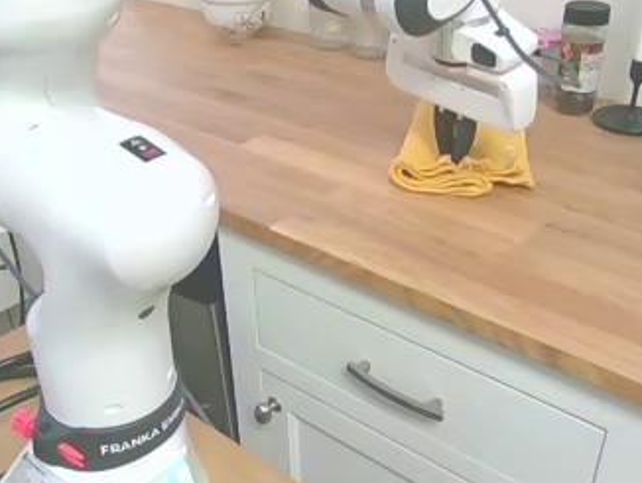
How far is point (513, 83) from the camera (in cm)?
81.6
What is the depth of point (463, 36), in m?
0.814
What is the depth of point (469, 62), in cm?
82.8
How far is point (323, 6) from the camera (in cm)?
81.7
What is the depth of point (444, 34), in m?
0.824
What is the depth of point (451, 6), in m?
0.748
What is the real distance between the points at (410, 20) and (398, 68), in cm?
20.2
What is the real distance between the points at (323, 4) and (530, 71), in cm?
23.3
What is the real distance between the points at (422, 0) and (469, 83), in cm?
17.0
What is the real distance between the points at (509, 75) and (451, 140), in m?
0.143
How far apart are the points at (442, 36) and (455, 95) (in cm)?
8.5
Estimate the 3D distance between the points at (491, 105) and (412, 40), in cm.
12.4
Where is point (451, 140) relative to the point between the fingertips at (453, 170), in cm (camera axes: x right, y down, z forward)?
-0.9, -3.1, -4.1
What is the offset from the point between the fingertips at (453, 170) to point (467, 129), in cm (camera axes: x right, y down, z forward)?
0.7, -4.2, -5.9
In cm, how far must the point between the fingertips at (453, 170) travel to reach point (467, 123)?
8.6
